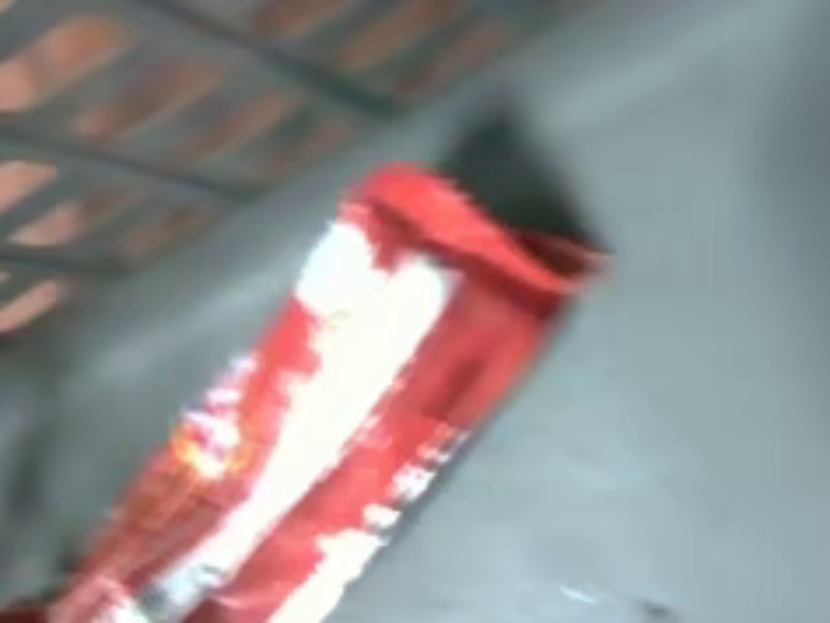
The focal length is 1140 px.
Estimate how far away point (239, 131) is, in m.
0.208
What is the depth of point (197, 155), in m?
0.211
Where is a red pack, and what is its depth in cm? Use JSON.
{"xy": [260, 512], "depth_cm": 23.0}
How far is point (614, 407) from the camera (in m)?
0.230
